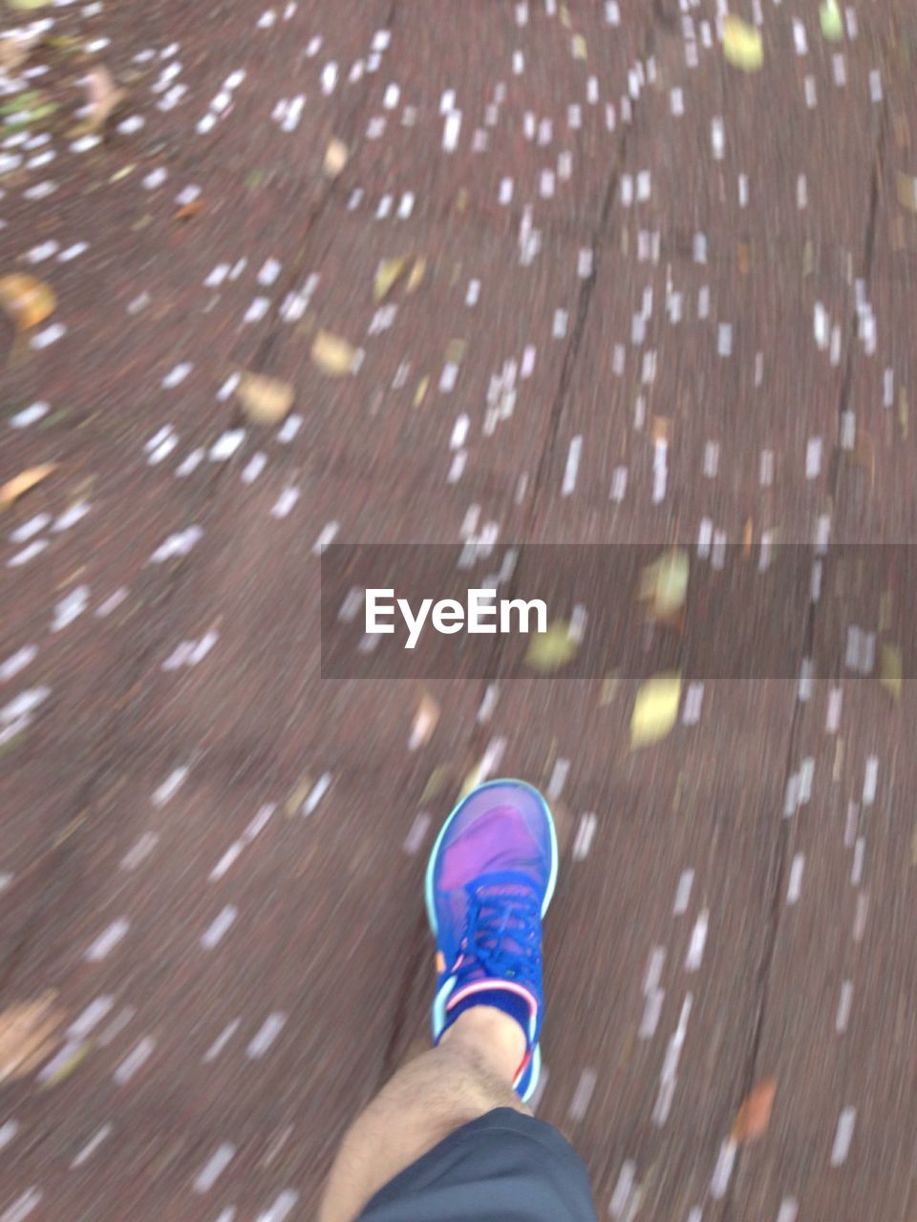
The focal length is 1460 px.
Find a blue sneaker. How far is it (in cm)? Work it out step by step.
Pixel: (494, 908)
Edge pixels: (494, 781), (516, 1091)
Span in the image = sqrt((516 - 494)^2 + (1091 - 781)^2) = 311 px
Real span: about 26.4 cm
Distance from the camera = focal length * real span / span in the image = 1460 * 26.4 / 311 = 123.9 cm
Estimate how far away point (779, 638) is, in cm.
134.3
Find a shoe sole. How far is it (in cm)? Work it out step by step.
Pixel: (545, 899)
Edge pixels: (484, 782), (526, 1103)
Span in the image = sqrt((526 - 484)^2 + (1103 - 782)^2) = 324 px
Real span: about 25.9 cm
Distance from the camera = focal length * real span / span in the image = 1460 * 25.9 / 324 = 116.7 cm
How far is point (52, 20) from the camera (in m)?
1.59
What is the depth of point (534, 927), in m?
1.23
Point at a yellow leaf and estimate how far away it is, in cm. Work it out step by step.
Pixel: (655, 709)
Edge pixels: (638, 746), (672, 671)
Span in the image = sqrt((672 - 638)^2 + (746 - 671)^2) = 82 px
Real span: about 7.4 cm
Distance from the camera = focal length * real span / span in the image = 1460 * 7.4 / 82 = 131.8 cm
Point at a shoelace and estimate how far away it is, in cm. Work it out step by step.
Pixel: (502, 928)
Edge pixels: (501, 979), (505, 871)
Span in the image = sqrt((505 - 501)^2 + (979 - 871)^2) = 108 px
Real span: about 9.1 cm
Distance from the camera = focal length * real span / span in the image = 1460 * 9.1 / 108 = 123.0 cm
